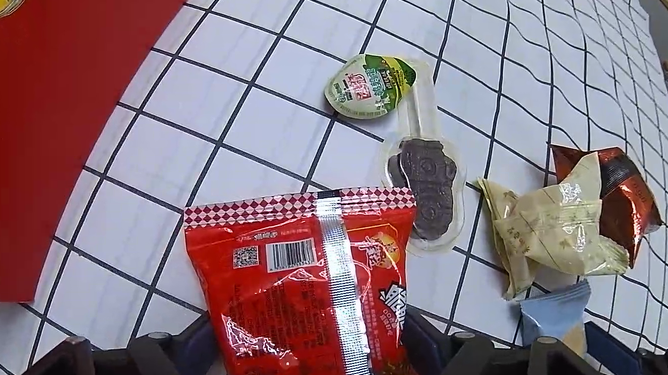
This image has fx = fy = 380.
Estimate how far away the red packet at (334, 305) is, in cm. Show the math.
True size ≈ 7.2 cm
Edges: (209, 316), (406, 300)
Apparent size = sqrt((406 - 209)^2 + (316 - 300)^2) = 198 px
Distance = focal length * true size / apparent size = 380 * 7.2 / 198 = 13.8 cm
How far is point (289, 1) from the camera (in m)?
0.20
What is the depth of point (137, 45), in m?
0.16
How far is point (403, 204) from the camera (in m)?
0.15
